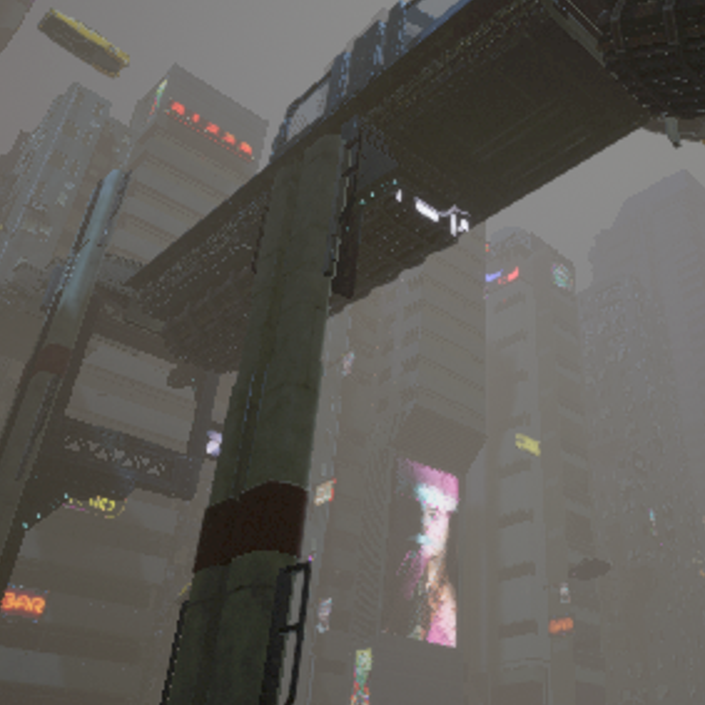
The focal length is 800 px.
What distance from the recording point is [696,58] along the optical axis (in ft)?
45.0

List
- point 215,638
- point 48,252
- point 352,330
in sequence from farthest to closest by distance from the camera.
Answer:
point 352,330 > point 48,252 > point 215,638

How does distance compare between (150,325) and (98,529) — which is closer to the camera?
(150,325)

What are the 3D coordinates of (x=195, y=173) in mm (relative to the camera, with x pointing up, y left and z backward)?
(14699, 11955, -65153)

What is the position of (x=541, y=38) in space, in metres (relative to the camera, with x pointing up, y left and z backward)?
(7.13, -4.29, -16.86)

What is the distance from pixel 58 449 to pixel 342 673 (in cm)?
4210

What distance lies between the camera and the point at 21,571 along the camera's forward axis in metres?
48.9

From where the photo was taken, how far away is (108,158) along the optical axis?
2536 inches

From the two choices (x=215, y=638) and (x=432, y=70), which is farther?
(x=432, y=70)

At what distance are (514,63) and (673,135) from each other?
4.53m

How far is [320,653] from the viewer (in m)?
63.5

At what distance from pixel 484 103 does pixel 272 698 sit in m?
13.5

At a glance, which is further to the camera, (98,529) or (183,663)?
(98,529)

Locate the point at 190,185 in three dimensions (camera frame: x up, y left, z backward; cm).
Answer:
(1363, 1226, -6491)

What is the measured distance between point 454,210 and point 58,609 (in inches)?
1462

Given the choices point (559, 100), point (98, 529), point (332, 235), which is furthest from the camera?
point (98, 529)

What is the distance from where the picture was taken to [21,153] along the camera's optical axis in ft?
221

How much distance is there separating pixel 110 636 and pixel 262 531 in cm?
4118

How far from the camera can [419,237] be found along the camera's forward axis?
2159 cm

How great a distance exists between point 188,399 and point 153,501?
23.8 ft

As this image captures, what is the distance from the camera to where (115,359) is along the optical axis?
2199 inches

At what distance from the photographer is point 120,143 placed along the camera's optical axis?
65.4 m

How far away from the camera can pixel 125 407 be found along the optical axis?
55242 millimetres
